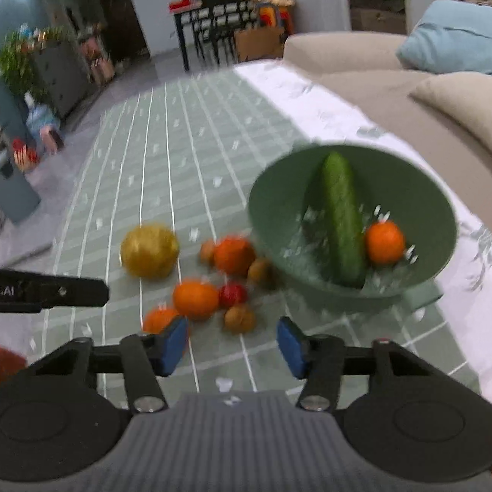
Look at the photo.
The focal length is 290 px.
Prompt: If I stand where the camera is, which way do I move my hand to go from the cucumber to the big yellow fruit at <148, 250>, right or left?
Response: left

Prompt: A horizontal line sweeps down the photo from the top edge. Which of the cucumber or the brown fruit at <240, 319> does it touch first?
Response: the cucumber

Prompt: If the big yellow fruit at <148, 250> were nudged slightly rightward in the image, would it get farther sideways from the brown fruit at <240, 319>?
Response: no

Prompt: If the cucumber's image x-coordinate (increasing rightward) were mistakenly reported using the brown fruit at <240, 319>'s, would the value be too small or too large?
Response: too small

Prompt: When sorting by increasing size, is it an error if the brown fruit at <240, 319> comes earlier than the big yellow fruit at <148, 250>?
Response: no

